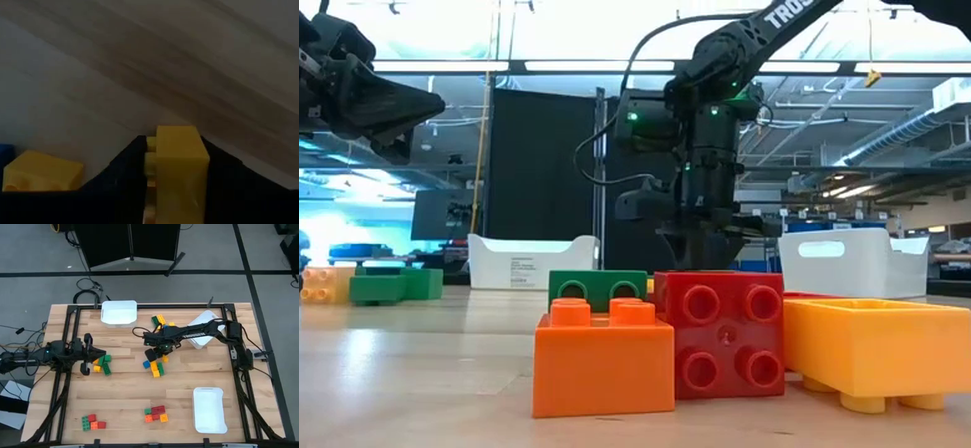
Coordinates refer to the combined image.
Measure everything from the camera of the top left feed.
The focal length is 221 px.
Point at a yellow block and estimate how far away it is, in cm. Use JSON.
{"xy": [180, 170], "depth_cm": 7.8}
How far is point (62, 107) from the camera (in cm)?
10.9
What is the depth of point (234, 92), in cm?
10.0
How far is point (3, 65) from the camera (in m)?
0.106
